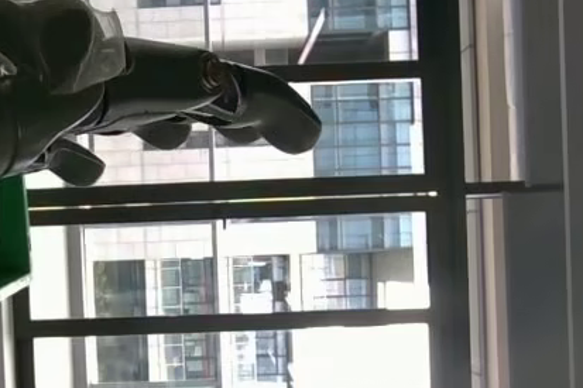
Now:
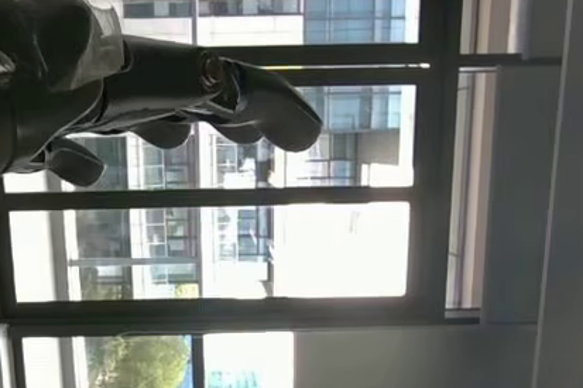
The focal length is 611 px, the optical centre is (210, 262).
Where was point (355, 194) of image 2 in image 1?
[372, 316]
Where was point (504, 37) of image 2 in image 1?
[506, 166]
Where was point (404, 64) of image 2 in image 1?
[412, 193]
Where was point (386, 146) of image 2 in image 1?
[400, 266]
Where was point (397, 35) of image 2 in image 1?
[403, 160]
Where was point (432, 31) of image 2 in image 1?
[436, 157]
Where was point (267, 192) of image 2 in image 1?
[285, 316]
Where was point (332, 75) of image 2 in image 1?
[344, 203]
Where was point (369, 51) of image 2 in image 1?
[377, 181]
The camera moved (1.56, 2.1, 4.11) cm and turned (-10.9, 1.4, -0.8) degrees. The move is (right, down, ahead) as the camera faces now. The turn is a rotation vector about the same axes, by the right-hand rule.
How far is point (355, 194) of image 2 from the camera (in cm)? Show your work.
Match in image 1: (372, 316)
Lens distortion: small
Corrected for the turn = (372, 316) rotated by (10.9, -1.4, 0.8) degrees = (356, 202)
Shift in y = 202 - 194 = 8 px, too small to triangulate
Estimated depth ≈ 224.5 cm
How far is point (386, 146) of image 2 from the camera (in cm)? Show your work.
Match in image 1: (400, 266)
Lens distortion: small
Corrected for the turn = (400, 266) rotated by (10.9, -1.4, 0.8) degrees = (387, 151)
Shift in y = 151 - 146 = 5 px, too small to triangulate
Estimated depth ≈ 220.7 cm
